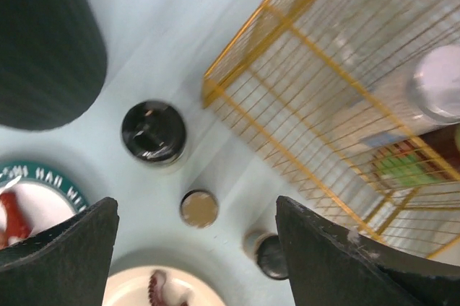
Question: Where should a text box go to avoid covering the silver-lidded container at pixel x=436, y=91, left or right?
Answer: Left.

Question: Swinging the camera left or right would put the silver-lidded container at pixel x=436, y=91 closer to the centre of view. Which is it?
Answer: Right.

